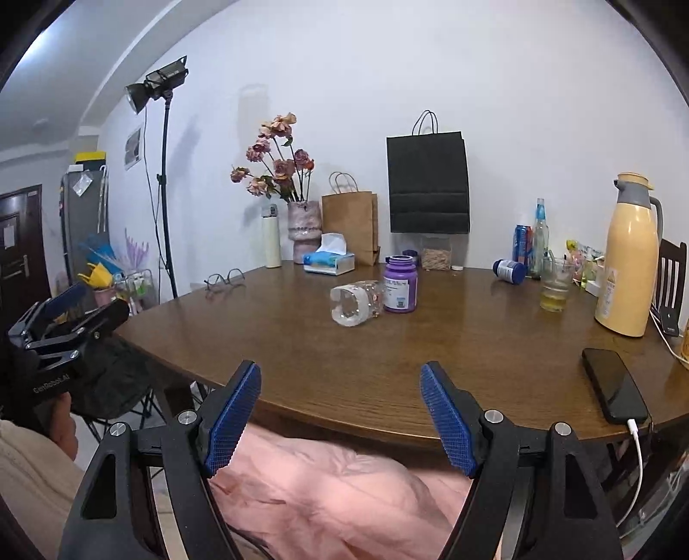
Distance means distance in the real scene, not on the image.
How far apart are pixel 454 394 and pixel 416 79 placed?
1097 millimetres

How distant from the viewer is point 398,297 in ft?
1.562

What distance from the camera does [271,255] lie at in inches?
37.93

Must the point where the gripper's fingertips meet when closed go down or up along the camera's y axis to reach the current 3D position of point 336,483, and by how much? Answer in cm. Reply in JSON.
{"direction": "down", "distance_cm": 13.0}

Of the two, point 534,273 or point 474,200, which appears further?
point 474,200

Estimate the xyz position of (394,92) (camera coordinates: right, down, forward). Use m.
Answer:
(0.205, -0.764, 0.786)

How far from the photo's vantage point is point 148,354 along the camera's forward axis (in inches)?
13.91

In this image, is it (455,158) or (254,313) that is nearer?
(254,313)

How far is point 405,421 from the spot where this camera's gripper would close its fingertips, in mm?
140

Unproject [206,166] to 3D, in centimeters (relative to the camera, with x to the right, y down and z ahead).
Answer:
(-75.0, -70.5, 121.5)

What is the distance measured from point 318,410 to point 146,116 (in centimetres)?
243.1

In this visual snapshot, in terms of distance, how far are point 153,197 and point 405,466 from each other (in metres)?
2.087

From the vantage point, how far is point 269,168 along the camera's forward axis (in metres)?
1.064

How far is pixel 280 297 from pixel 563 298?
647 millimetres

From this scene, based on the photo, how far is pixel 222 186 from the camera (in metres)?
1.204

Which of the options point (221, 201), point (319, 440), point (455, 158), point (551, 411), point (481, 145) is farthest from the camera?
point (221, 201)

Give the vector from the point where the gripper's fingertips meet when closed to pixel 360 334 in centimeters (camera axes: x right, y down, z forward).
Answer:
(3.0, 2.9, 28.2)

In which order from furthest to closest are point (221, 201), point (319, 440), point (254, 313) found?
point (221, 201) > point (254, 313) > point (319, 440)

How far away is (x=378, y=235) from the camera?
3.227 ft

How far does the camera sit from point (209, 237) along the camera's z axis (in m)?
1.329

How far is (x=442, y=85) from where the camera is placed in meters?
0.707

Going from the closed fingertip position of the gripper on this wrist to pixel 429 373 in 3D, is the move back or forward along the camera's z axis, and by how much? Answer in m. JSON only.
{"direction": "back", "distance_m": 0.025}

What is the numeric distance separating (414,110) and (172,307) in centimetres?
102.1

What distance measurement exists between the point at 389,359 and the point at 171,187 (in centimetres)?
174.1

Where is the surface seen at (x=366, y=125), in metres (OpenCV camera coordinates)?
(0.100, -0.644, 0.869)

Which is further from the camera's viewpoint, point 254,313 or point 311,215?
point 311,215

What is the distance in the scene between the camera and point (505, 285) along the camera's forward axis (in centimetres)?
63.3
